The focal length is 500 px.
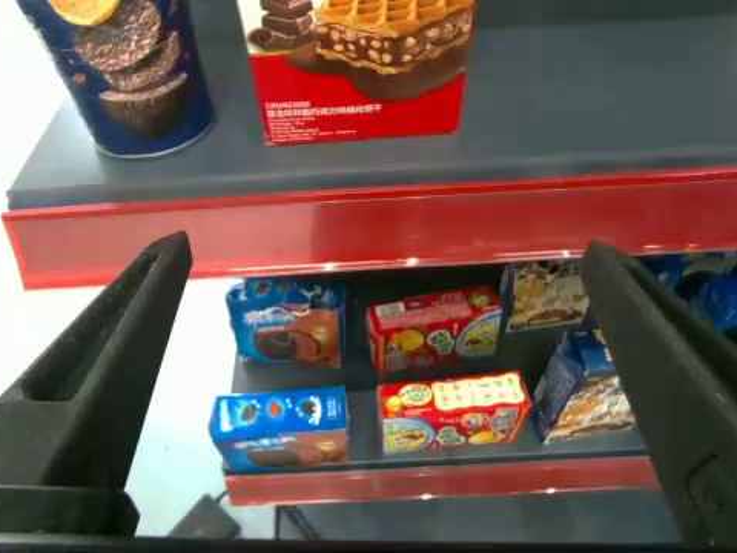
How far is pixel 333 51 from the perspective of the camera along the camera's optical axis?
0.219 metres

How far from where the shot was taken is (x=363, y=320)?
644mm

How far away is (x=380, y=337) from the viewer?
0.572m

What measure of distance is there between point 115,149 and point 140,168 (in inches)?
0.65

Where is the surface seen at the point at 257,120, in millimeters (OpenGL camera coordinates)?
(-60, 84, -270)

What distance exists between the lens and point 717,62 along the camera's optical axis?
29.5 cm

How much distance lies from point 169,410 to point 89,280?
0.990m

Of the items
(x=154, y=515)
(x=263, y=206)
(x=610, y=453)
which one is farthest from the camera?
(x=154, y=515)

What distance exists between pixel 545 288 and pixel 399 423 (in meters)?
0.238

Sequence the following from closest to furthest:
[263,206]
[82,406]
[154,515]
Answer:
1. [82,406]
2. [263,206]
3. [154,515]

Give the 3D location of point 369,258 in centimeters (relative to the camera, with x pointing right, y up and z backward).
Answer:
(0.0, 0.9, -25.2)

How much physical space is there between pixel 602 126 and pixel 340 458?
16.55 inches

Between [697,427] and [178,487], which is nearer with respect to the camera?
[697,427]

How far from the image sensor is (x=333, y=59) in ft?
0.726

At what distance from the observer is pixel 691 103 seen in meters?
0.268

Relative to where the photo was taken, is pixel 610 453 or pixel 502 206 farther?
pixel 610 453

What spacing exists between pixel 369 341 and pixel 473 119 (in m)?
0.415

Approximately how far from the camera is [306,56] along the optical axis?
22.0 centimetres

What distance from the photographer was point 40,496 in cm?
6.3

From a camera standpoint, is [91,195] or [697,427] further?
[91,195]

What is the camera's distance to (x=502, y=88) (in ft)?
0.924

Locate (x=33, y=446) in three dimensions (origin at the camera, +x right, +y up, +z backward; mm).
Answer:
(-48, -24, -70)

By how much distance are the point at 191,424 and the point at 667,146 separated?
109.7 cm
